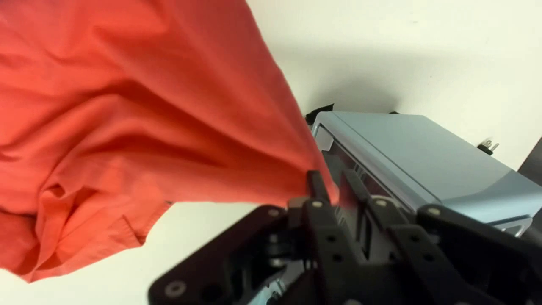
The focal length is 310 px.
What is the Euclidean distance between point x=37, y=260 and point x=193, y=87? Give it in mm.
252
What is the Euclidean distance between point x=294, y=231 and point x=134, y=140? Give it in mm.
203
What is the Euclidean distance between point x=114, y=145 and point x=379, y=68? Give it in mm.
333
